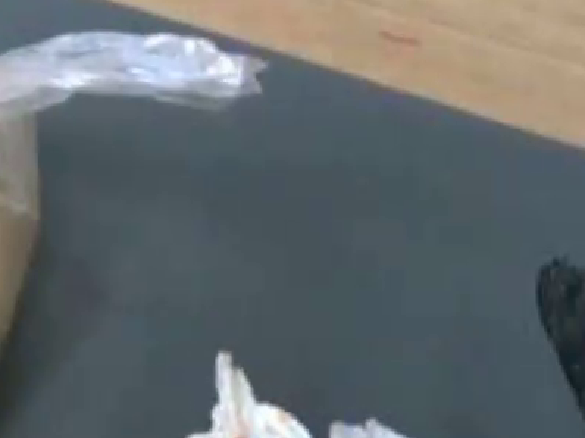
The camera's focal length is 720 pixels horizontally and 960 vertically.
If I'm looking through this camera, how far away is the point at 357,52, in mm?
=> The point at 357,52 sits about 241 mm away.
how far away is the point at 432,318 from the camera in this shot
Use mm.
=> Somewhere near 182 mm.
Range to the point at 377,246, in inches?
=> 7.6 in or so.
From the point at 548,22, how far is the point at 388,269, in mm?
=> My estimate is 109 mm.
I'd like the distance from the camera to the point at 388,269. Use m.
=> Around 0.189 m.
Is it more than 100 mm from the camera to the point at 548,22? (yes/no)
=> yes
